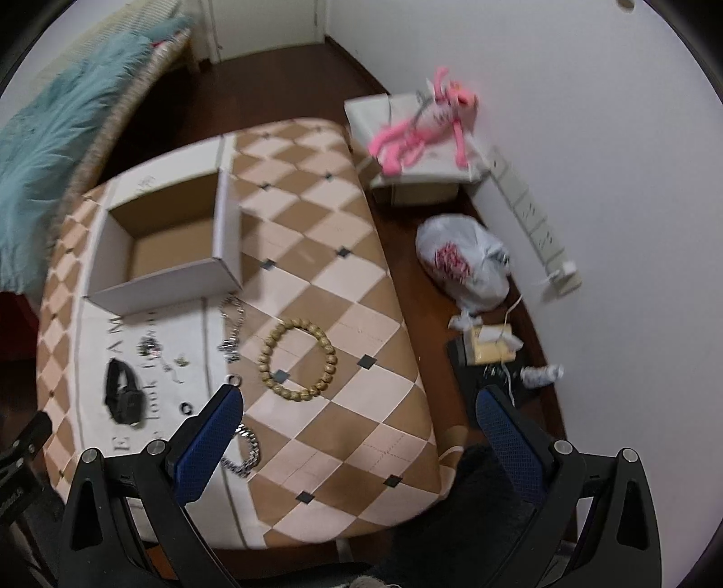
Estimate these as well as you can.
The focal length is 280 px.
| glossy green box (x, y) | Not in the image. |
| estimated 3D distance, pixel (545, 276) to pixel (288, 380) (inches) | 27 |
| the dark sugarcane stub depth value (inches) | Not in this picture. |
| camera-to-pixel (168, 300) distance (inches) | 10 |
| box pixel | (167, 281) |
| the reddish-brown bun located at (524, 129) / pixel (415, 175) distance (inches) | Reddish-brown bun not visible. |
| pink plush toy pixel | (420, 127) |
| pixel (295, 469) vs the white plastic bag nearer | pixel (295, 469) |
